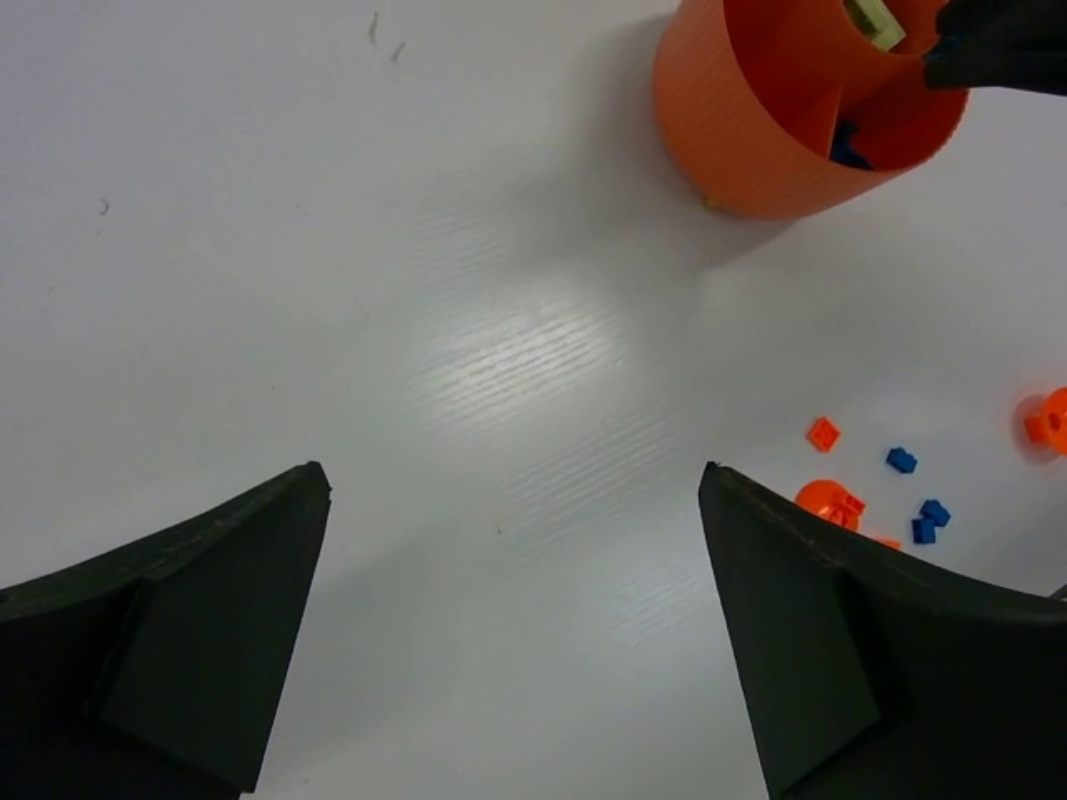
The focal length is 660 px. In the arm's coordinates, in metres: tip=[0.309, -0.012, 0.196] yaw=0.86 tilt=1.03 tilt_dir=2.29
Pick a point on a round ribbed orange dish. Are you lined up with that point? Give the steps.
Round ribbed orange dish: at (739, 125)
Where the gripper would land, going straight down: (439, 489)
Error right in the picture ≈ 0.134 m
Error up in the picture ≈ 0.171 m
Picture right, in the arm's axes = (cos(yaw), sin(yaw)) = (cos(0.86), sin(0.86)) = (0.652, 0.758)
Picture up, in the arm's axes = (-sin(yaw), cos(yaw)) = (-0.758, 0.652)
Move = error right * picture right + error up * picture up = 0.134 * (0.652, 0.758) + 0.171 * (-0.758, 0.652) = (-0.042, 0.213) m
Target = tip + move = (0.309, -0.012) + (-0.042, 0.213) = (0.267, 0.201) m
Length of the move = sqrt((-0.042)^2 + 0.213^2) = 0.217 m
Lined up (within 0.02 m)? 0.217 >= 0.02, so no
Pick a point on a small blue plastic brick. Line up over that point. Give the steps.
Small blue plastic brick: at (897, 459)
Where the gripper would land, going straight down: (439, 489)
Error right in the picture ≈ 0.286 m
Error up in the picture ≈ 0.016 m
Picture right, in the arm's axes = (cos(yaw), sin(yaw)) = (cos(0.86), sin(0.86)) = (0.652, 0.758)
Picture up, in the arm's axes = (-sin(yaw), cos(yaw)) = (-0.758, 0.652)
Move = error right * picture right + error up * picture up = 0.286 * (0.652, 0.758) + 0.016 * (-0.758, 0.652) = (0.174, 0.227) m
Target = tip + move = (0.309, -0.012) + (0.174, 0.227) = (0.483, 0.215) m
Length of the move = sqrt(0.174^2 + 0.227^2) = 0.286 m
Already lined up (within 0.02 m)? 0.286 >= 0.02, so no
